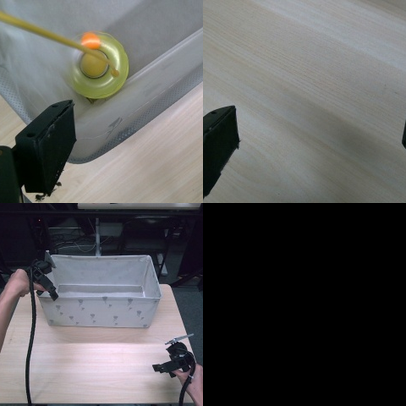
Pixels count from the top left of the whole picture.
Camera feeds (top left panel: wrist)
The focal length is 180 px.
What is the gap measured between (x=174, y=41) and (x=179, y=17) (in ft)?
0.120

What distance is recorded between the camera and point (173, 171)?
0.316m

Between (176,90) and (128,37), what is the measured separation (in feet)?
0.659

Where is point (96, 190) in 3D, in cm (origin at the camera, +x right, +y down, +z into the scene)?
(-0.7, 15.6, 32.5)

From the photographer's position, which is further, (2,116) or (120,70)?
(2,116)

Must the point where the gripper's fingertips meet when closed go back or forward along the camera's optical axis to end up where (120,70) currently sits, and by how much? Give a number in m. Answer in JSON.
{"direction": "forward", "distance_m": 0.154}

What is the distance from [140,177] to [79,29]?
26.6cm

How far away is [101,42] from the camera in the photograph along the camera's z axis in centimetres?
26.2

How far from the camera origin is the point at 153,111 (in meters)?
0.104

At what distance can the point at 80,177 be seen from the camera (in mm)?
322

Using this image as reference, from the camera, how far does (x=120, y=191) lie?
1.063 ft

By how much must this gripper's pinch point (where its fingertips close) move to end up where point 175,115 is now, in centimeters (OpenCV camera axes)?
(10.1, 1.6, 19.0)

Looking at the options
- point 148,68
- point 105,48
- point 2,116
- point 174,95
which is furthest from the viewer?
point 2,116

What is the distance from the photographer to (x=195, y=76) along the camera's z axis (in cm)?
9.9

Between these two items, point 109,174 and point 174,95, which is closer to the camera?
point 174,95

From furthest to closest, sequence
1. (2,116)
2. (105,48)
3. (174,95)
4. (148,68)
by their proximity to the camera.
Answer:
(2,116) → (148,68) → (105,48) → (174,95)

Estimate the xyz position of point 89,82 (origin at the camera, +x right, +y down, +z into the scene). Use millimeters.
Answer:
(-17, -28, 277)

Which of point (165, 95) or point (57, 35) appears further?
point (57, 35)

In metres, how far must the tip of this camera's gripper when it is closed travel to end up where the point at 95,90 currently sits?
0.170

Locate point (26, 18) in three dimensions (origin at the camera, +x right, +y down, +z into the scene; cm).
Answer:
(-10.6, -12.0, 28.1)

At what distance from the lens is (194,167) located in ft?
1.029

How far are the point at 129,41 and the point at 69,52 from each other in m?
0.092

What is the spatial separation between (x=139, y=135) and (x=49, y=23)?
0.731 feet

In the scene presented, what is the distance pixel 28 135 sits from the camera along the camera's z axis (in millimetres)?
71

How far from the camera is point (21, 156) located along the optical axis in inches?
2.76

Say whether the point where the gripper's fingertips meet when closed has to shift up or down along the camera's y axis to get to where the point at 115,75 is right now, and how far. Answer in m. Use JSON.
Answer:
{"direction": "up", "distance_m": 0.045}

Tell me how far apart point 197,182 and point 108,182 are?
0.165 meters
